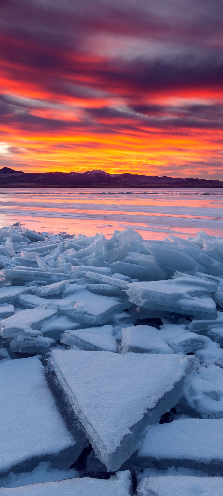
> need width of the ice shard at [119, 395]
(Unit: cm)
62
